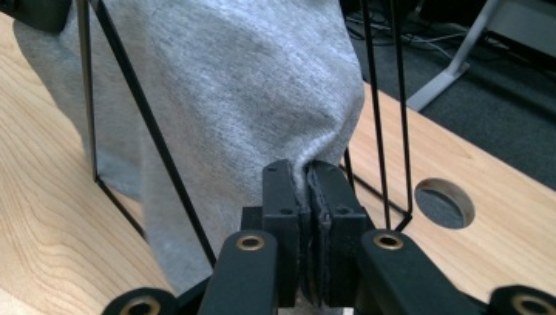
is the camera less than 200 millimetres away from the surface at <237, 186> yes
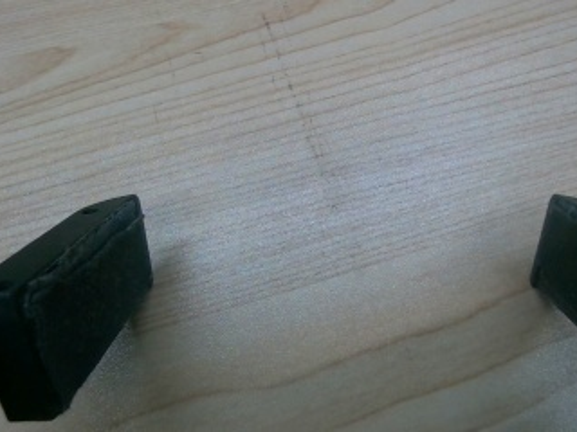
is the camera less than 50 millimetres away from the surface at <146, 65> no
